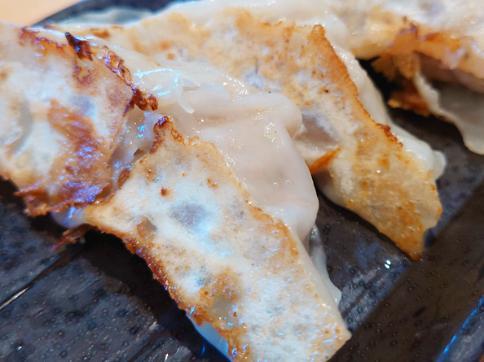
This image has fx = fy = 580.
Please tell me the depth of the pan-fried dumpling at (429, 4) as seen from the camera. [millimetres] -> 120 millimetres
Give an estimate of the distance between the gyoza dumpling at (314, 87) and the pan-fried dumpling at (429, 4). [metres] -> 0.033 metres
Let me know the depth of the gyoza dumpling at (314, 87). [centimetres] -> 10.7 centimetres
